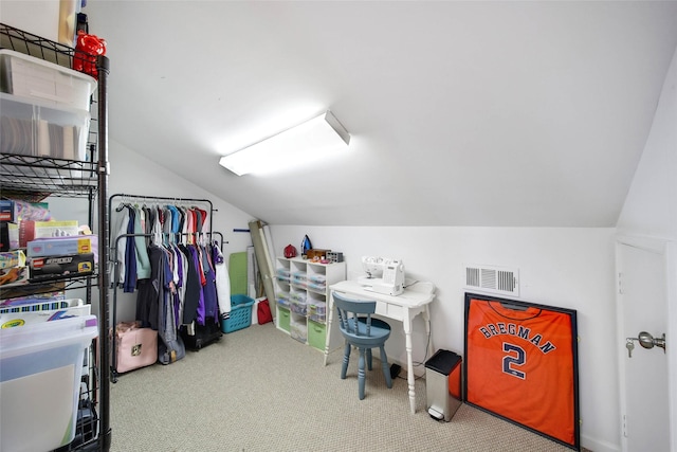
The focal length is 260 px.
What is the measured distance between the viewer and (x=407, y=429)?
72.2 inches

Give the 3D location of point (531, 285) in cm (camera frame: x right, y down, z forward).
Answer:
(145, 44, 194)

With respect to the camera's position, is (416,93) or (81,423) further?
(416,93)

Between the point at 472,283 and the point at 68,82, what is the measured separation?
2550mm

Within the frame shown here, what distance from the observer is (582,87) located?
1035 mm

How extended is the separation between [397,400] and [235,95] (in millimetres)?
2560

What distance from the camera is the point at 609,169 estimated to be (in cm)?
133

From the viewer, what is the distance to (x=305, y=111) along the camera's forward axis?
1583mm

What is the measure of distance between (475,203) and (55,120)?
2.15 metres

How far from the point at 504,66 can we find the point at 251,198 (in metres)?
2.90

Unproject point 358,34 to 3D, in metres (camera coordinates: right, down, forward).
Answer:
(0.08, -0.79, 1.06)

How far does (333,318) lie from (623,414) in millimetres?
2174

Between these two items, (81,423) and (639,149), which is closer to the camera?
(81,423)

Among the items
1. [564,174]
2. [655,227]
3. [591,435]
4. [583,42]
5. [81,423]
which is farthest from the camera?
[591,435]

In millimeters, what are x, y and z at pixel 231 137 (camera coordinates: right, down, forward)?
(-855, -707, 2059)

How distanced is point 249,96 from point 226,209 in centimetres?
252

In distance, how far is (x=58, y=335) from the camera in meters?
0.65

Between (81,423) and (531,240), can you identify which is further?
(531,240)

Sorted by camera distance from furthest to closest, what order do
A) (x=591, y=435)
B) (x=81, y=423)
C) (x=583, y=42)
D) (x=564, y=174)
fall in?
(x=591, y=435) → (x=564, y=174) → (x=583, y=42) → (x=81, y=423)

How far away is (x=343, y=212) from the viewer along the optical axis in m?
2.79

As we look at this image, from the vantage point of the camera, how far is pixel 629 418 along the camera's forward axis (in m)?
1.45

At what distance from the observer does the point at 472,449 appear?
167 centimetres

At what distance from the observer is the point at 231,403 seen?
2090mm
